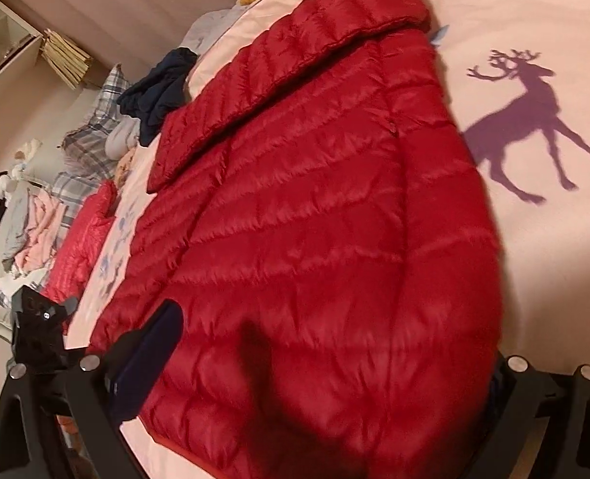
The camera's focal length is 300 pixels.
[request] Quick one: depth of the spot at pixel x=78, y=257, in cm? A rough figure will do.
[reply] 69 cm
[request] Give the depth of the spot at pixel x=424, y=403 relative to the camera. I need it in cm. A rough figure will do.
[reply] 7 cm
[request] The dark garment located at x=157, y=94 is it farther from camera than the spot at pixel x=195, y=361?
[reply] Yes
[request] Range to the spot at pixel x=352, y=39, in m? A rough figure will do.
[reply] 0.19 m
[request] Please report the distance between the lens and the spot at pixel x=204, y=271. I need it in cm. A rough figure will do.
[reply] 18 cm
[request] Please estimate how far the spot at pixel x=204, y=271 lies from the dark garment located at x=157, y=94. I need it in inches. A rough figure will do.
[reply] 31 in
